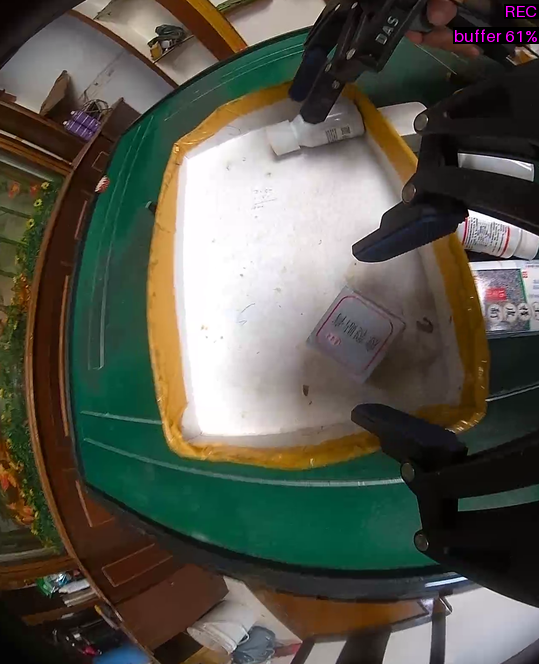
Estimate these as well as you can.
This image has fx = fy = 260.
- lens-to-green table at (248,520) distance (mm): 178
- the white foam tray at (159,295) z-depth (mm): 182
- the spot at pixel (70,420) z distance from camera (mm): 340
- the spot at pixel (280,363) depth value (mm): 173
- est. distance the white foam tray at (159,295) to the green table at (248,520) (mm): 197
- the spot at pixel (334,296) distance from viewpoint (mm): 165
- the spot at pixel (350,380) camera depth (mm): 153
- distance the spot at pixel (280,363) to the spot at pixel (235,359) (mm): 34
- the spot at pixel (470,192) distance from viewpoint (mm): 44
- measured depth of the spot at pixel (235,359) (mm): 186
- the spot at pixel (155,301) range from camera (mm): 176
